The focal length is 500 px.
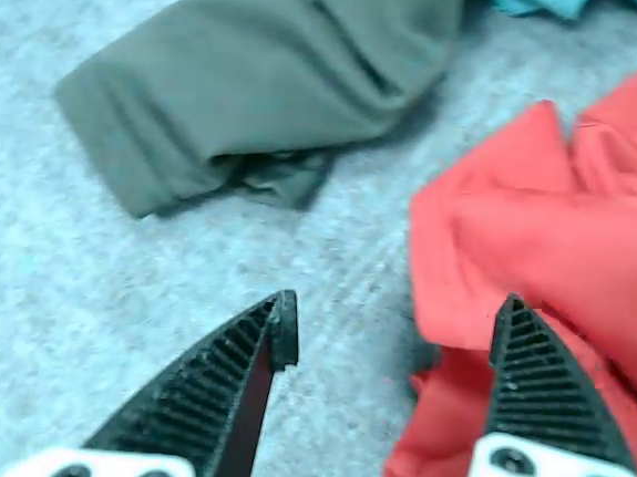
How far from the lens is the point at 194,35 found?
0.590ft

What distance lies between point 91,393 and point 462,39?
191mm

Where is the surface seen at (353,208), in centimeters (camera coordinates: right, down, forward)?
(1.3, -1.1, 18.8)

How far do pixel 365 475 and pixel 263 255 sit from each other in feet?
0.279

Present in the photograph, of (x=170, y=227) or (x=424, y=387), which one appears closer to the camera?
(x=424, y=387)

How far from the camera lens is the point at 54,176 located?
19.6 centimetres

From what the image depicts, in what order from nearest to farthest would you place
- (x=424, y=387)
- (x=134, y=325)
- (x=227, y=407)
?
1. (x=227, y=407)
2. (x=424, y=387)
3. (x=134, y=325)

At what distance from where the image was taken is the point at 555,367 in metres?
0.098

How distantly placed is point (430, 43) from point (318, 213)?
0.240 ft

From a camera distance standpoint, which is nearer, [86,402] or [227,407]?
[227,407]

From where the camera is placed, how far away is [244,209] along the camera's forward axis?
19.0cm

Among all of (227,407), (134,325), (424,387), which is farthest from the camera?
(134,325)

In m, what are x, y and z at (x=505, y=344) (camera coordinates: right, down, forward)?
(0.039, 0.022, 0.108)

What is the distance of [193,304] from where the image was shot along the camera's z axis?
0.188m

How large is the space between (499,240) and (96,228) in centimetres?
14.4

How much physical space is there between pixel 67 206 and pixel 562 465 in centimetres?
18.4

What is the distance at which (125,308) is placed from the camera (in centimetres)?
18.9

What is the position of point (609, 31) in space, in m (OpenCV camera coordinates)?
(0.109, -0.077, 0.187)

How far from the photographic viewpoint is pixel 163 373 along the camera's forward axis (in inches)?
3.74

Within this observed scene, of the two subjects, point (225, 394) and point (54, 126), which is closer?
point (225, 394)

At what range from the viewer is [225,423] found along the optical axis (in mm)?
86

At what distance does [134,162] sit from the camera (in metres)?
0.177
